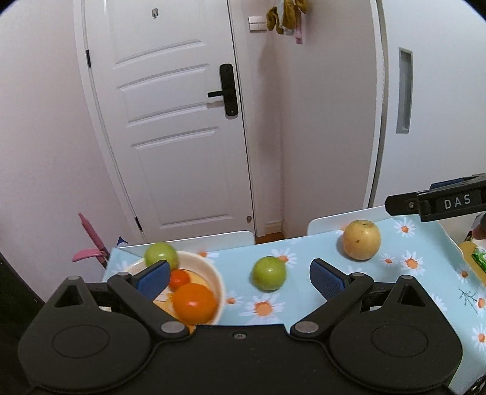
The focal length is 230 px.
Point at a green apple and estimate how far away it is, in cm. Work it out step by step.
Location: (269, 273)
Edges: (251, 273), (285, 273)
Span in the image = 285 - 251 = 34 px
True span ≈ 5.1 cm
Depth = focal length * true span / span in the image = 230 * 5.1 / 34 = 34.5 cm
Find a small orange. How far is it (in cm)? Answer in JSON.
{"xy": [194, 303], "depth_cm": 27.5}
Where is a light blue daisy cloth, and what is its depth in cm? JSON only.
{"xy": [417, 249], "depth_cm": 34.7}
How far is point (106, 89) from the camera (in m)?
0.924
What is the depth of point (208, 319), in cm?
27.9
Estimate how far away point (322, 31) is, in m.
0.448
